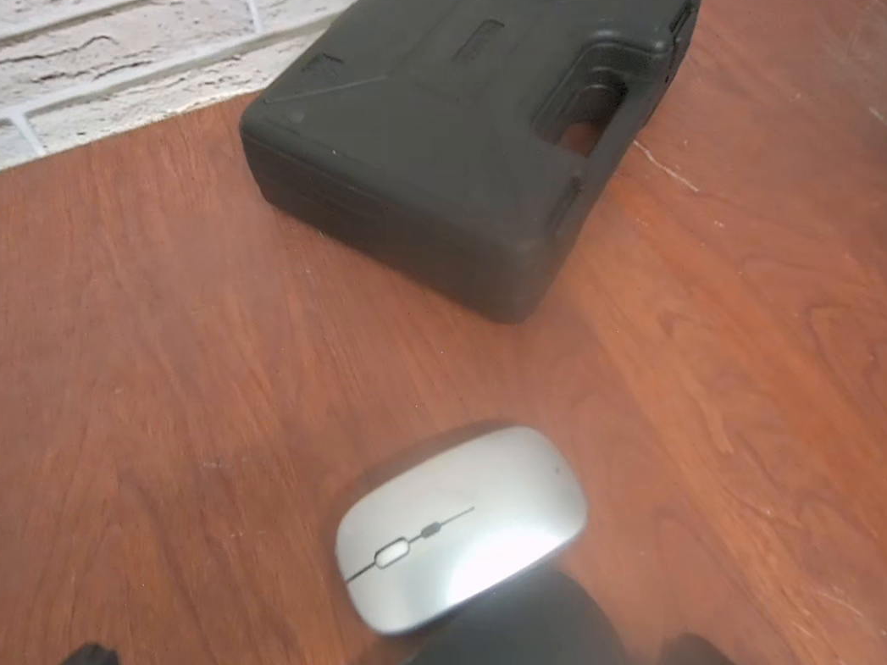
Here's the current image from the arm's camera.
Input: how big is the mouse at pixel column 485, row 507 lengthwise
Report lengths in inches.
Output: My estimate is 4.3in.
